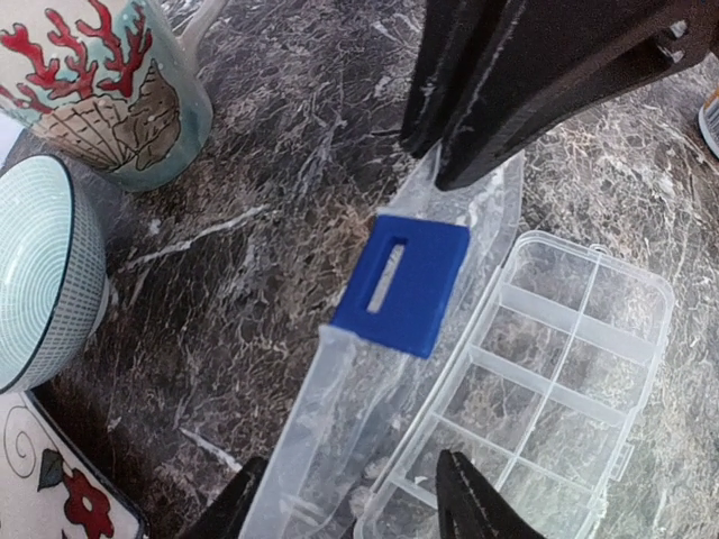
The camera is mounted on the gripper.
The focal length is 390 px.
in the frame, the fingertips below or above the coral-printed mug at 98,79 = below
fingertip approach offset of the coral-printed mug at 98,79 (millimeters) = 67
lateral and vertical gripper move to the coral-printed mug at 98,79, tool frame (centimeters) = left: 9.7 / up: 10.8
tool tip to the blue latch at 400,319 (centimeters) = 5.5
